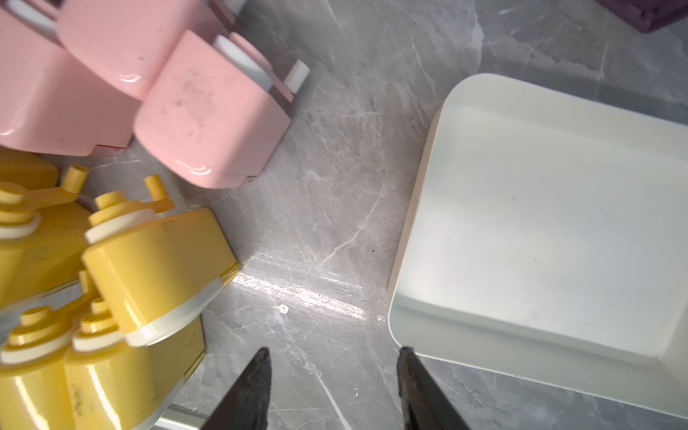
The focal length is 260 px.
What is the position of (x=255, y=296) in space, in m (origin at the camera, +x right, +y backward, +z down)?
(-0.080, -0.229, 0.068)

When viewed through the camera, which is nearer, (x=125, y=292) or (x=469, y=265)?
(x=125, y=292)

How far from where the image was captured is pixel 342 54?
0.661ft

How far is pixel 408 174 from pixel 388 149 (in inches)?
0.99

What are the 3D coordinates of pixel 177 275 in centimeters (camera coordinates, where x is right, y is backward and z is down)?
(-10.2, -15.3, 3.4)

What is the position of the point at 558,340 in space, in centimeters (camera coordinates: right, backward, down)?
(19.0, -23.5, 10.3)

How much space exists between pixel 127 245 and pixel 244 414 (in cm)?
12.5

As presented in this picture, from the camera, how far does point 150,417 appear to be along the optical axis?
16.5cm

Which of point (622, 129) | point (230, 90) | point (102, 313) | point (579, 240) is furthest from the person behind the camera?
point (579, 240)

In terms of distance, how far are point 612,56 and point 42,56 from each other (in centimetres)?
37.4

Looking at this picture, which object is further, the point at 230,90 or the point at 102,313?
the point at 102,313

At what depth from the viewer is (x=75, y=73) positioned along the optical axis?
0.139m

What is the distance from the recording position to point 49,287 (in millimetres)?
193

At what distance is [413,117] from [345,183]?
7.3cm

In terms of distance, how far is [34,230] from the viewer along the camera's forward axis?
0.537ft

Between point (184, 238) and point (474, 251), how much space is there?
0.738 ft

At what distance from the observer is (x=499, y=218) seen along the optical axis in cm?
21.8

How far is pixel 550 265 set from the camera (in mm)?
224

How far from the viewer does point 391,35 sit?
0.200 meters

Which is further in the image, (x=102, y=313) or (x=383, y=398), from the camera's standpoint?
(x=383, y=398)

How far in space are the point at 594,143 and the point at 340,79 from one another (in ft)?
0.681

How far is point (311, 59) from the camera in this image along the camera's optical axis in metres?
0.201

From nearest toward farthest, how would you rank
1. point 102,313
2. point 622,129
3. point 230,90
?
point 230,90 < point 102,313 < point 622,129
